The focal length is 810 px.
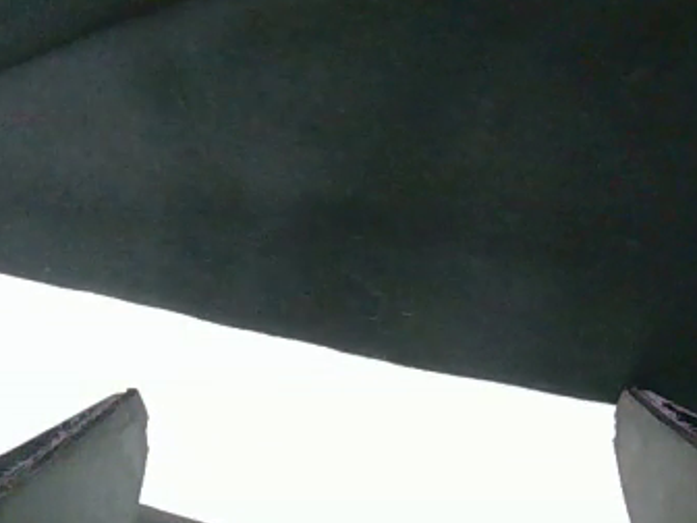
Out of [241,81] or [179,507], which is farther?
[179,507]

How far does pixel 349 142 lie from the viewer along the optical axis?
0.167 m

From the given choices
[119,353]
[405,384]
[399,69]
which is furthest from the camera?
[119,353]

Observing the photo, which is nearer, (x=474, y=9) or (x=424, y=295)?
(x=474, y=9)

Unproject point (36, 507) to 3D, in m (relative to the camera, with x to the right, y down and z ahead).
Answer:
(-0.040, 0.031, 0.102)

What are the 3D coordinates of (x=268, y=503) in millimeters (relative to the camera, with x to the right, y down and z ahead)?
(-25, 75, 247)

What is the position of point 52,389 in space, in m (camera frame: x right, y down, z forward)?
(-0.103, 0.044, 0.284)

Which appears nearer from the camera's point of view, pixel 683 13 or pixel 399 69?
pixel 683 13

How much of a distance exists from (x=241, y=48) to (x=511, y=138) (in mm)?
58

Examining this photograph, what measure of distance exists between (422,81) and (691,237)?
0.057 meters

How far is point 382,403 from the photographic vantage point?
0.209m

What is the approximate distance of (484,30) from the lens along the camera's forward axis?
0.473 ft

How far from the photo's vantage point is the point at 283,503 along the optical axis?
244 millimetres

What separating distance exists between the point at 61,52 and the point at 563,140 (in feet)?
0.401

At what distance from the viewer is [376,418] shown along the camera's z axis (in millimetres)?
212

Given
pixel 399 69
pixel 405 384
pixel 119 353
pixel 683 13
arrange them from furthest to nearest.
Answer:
pixel 119 353 → pixel 405 384 → pixel 399 69 → pixel 683 13

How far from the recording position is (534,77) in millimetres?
143

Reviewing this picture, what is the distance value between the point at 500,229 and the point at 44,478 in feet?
0.309

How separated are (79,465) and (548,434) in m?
0.110

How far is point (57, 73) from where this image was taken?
20.0 cm

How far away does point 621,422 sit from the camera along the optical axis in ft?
0.467

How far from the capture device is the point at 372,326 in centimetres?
18.6

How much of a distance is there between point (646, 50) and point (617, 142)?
0.63 inches
